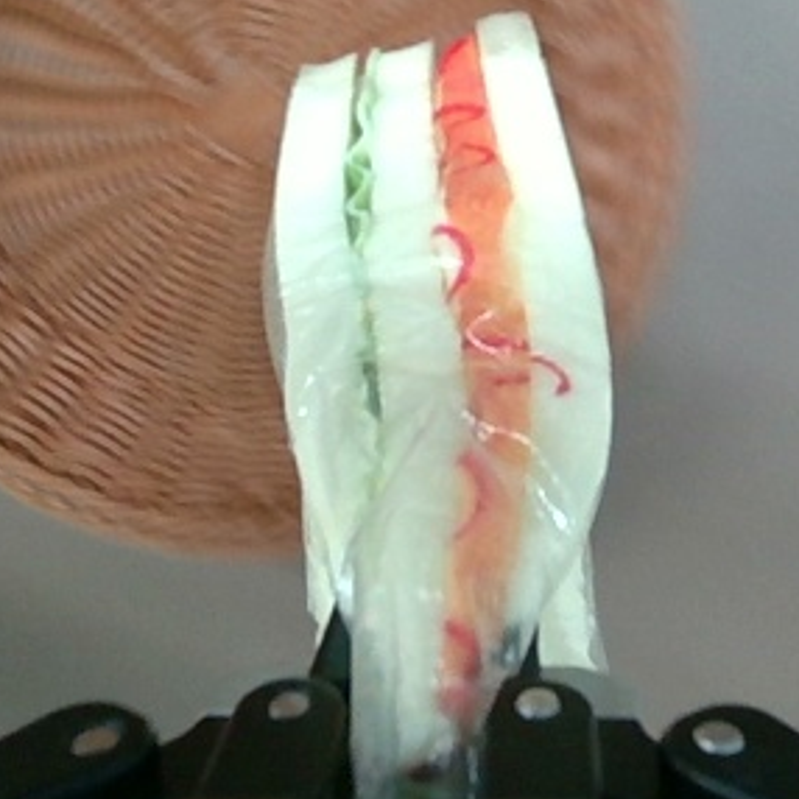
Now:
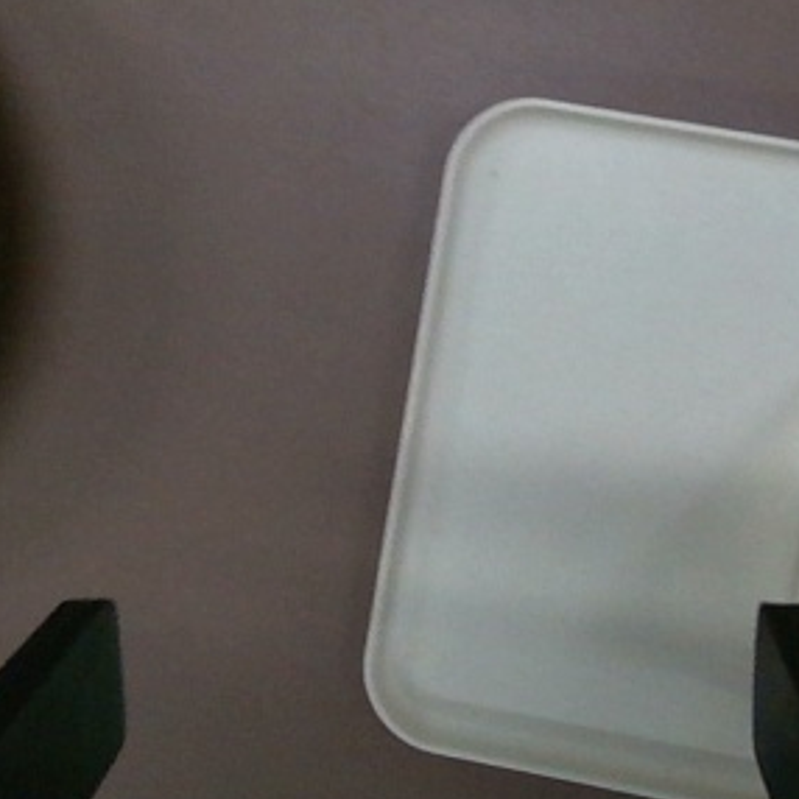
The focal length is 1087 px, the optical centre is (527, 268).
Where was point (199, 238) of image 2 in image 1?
out of view
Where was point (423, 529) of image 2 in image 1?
out of view
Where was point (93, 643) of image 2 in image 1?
on the gripper
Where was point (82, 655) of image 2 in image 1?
on the gripper
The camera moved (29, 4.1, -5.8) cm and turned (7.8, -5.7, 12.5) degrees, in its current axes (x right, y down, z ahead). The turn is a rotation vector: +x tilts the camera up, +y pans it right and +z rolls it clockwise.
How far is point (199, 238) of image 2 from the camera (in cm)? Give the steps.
In image 1: out of view, so can't triangulate
Depth by eye ≈ 44.8 cm
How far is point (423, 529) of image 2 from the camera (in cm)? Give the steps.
In image 1: out of view, so can't triangulate
Depth by eye ≈ 44.2 cm
